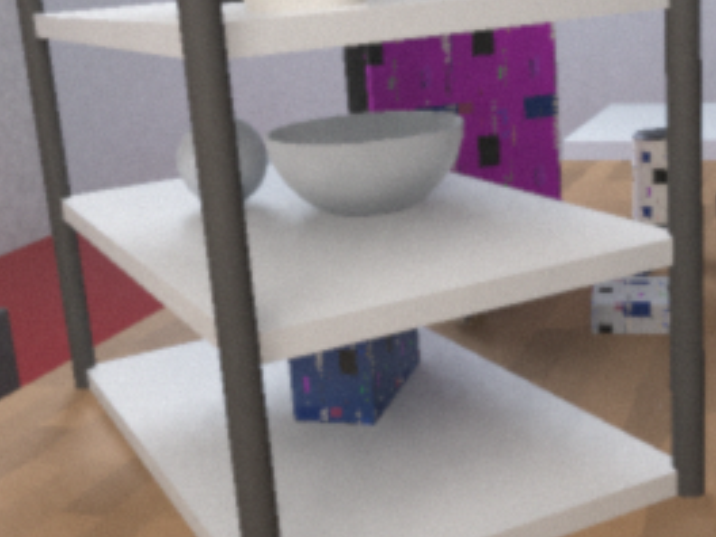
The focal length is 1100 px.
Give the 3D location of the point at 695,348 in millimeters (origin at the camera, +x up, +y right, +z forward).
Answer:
(-47, 199, 645)

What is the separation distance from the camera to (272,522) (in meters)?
0.545

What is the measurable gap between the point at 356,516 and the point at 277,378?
0.242 meters

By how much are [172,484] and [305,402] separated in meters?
0.116

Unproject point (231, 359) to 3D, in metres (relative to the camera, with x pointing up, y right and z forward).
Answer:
(-0.042, -0.059, 0.518)

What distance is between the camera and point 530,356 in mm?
922

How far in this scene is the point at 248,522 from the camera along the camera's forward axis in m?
0.542

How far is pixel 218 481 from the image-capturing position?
713 millimetres

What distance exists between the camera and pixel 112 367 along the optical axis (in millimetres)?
936

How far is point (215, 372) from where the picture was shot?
0.903 m

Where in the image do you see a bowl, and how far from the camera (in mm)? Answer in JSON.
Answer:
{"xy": [364, 166], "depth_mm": 702}

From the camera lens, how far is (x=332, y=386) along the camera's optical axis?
776 mm

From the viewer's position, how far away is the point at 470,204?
756 mm
